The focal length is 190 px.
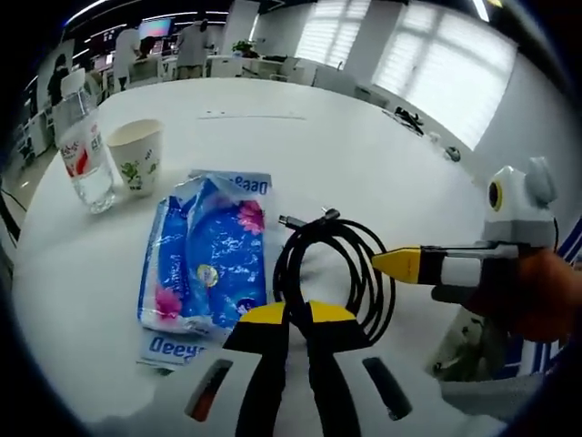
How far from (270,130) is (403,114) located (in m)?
1.555

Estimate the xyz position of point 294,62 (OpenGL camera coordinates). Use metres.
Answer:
(-0.054, 2.549, -2.432)

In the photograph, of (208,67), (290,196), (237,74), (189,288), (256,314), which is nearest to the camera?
(256,314)

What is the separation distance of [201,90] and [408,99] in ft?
8.389

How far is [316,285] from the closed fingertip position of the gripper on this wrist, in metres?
0.065

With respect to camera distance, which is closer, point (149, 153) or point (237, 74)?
point (149, 153)

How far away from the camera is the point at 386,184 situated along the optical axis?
1.208ft

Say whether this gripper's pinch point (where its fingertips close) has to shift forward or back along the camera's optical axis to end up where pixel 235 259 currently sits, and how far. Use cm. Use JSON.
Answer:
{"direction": "forward", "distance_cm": 3.4}

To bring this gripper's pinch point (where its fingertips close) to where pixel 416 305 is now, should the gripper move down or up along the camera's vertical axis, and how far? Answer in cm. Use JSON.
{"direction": "down", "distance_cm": 6.3}

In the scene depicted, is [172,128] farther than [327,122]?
No

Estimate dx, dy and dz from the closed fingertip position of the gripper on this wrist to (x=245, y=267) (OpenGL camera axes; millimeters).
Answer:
(-42, 7, -33)

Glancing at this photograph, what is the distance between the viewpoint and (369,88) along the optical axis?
7.616 feet

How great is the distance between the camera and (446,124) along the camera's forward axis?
159.3cm

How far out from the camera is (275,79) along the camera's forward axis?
260.3 centimetres

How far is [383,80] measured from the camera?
2097mm

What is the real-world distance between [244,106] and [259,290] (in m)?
0.498

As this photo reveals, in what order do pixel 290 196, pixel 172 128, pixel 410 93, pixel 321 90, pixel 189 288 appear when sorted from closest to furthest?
pixel 189 288, pixel 290 196, pixel 172 128, pixel 321 90, pixel 410 93

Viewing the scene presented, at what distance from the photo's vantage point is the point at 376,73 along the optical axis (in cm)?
213.3

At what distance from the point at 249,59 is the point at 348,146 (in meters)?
3.274

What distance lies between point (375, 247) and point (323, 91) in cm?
110.6

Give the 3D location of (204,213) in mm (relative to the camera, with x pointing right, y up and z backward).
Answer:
(-84, 3, -159)

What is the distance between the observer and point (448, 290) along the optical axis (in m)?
0.123

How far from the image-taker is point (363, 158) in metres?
0.414

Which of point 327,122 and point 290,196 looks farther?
point 327,122

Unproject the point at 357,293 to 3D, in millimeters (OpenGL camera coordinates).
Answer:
(55, -70, -160)

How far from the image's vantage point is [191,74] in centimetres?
178.2

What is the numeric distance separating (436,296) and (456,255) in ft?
0.198
